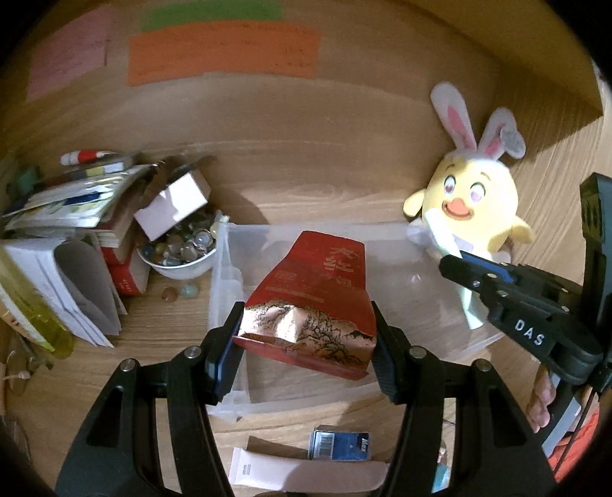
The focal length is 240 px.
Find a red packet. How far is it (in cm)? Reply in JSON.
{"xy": [309, 314], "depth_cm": 8.5}
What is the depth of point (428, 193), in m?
0.32
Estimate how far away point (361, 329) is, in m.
0.08
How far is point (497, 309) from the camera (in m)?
0.09
